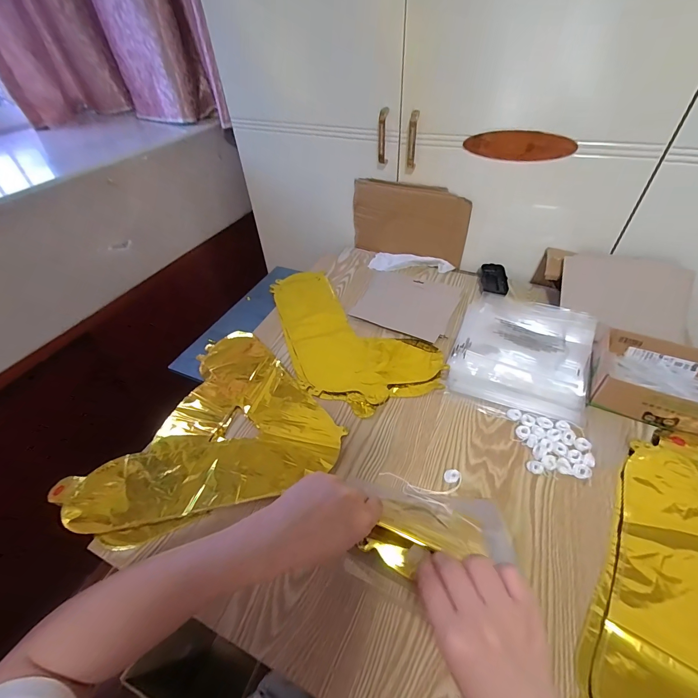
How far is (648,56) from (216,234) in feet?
3.52

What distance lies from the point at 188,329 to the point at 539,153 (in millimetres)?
1008

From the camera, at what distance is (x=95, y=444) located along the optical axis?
2.975ft

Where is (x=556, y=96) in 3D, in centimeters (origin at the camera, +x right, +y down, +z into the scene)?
(36.2, -44.1, 60.3)

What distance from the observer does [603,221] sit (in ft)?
2.29

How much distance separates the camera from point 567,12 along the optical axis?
538 mm

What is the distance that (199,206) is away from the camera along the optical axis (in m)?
1.05

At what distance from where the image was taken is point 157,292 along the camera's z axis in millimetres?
971

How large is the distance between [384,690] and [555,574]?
0.23 metres

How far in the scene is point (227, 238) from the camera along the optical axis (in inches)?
45.12

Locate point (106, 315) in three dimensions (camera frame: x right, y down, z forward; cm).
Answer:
(-59.9, -8.3, 85.3)

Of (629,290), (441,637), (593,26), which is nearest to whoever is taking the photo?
(441,637)

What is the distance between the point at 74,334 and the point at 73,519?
502 millimetres

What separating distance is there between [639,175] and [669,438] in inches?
18.40

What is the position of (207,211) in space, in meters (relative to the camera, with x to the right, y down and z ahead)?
(-0.442, -0.430, 1.075)

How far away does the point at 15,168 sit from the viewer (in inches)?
62.10

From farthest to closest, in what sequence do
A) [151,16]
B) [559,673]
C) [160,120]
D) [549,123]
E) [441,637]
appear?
[160,120] > [151,16] > [549,123] > [559,673] > [441,637]

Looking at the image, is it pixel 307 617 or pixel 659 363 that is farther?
pixel 659 363

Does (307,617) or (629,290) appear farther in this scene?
(629,290)

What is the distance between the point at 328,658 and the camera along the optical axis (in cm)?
35.5

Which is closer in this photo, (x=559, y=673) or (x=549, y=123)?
(x=559, y=673)

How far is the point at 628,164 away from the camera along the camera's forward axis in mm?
629

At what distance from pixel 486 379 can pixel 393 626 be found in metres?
0.38
